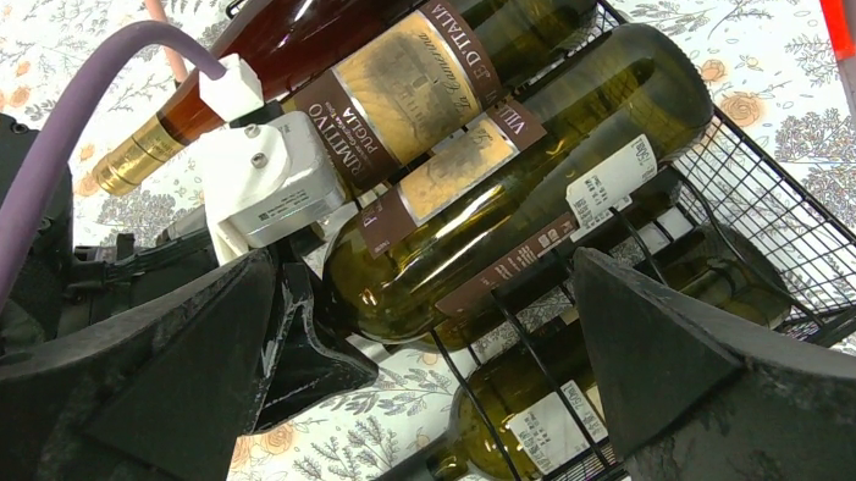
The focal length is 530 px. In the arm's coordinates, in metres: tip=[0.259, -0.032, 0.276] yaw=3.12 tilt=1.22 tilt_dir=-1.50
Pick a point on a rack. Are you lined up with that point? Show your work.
Rack: at (795, 225)
Where the gripper would land if it went straight down: (508, 326)
Offset right in the image ~ 0.201 m
Offset up in the image ~ 0.069 m
Image right, in the arm's axes = (cos(yaw), sin(yaw)) = (cos(3.12), sin(3.12)) = (-1.000, 0.022)
Image up, in the arm's axes = (-sin(yaw), cos(yaw)) = (-0.022, -1.000)
Move = offset right * image right + offset up * image up = 0.201 * (-1.000, 0.022) + 0.069 * (-0.022, -1.000) = (-0.203, -0.065) m
Target = tip + move = (0.259, -0.032) + (-0.203, -0.065) = (0.056, -0.097) m
Length of the move = sqrt((-0.203)**2 + (-0.065)**2) = 0.213 m
Lined up (within 0.02 m)? 0.213 >= 0.02, so no
